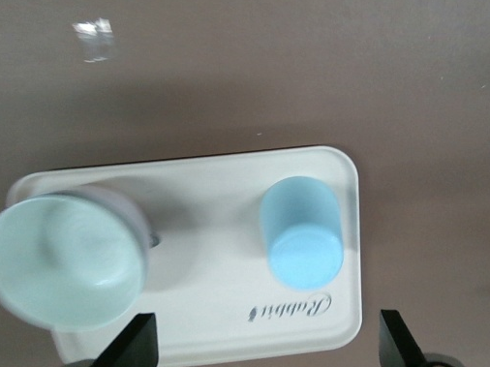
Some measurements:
the pale blue cup near (x=311, y=229) sideways distance from gripper: Right by 1 inch
Gripper-view vertical move to the pale blue cup near (x=311, y=229): Up
forward gap from the gripper tips along the gripper's axis to the pale blue cup near (x=311, y=229): 4 inches
